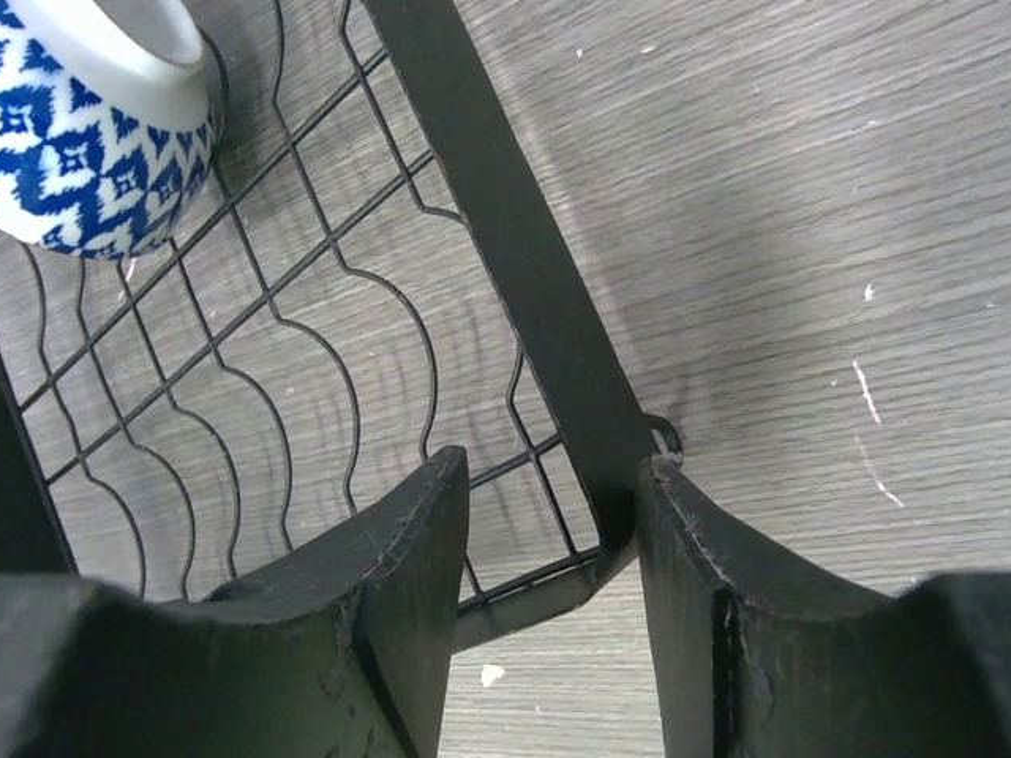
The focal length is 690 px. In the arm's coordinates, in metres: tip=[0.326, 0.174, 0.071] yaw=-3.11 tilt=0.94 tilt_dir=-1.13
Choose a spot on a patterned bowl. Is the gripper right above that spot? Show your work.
Patterned bowl: at (57, 117)
Spot straight below the gripper: (647, 443)
Offset right in the picture ≈ -0.139 m
Offset up in the picture ≈ 0.091 m
Picture right, in the arm's axes = (cos(yaw), sin(yaw)) = (cos(-3.11), sin(-3.11)) = (-1.000, -0.032)
Picture up, in the arm's axes = (-sin(yaw), cos(yaw)) = (0.032, -1.000)
Move = offset right · picture right + offset up · picture up = -0.139 · (-1.000, -0.032) + 0.091 · (0.032, -1.000) = (0.142, -0.087) m
New position = tip + move = (0.326, 0.174) + (0.142, -0.087) = (0.468, 0.087) m
Length of the move = √(0.142² + (-0.087)²) = 0.167 m
Lined up (within 0.02 m)? 0.167 ≥ 0.02, so no
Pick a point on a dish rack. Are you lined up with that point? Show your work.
Dish rack: at (169, 403)
Spot straight below the gripper: (647, 443)
Offset right in the picture ≈ -0.221 m
Offset up in the picture ≈ 0.006 m
Picture right, in the arm's axes = (cos(yaw), sin(yaw)) = (cos(-3.11), sin(-3.11)) = (-1.000, -0.032)
Picture up, in the arm's axes = (-sin(yaw), cos(yaw)) = (0.032, -1.000)
Move = offset right · picture right + offset up · picture up = -0.221 · (-1.000, -0.032) + 0.006 · (0.032, -1.000) = (0.221, 0.001) m
New position = tip + move = (0.326, 0.174) + (0.221, 0.001) = (0.547, 0.175) m
Length of the move = √(0.221² + 0.001²) = 0.221 m
Lined up (within 0.02 m)? 0.221 ≥ 0.02, so no
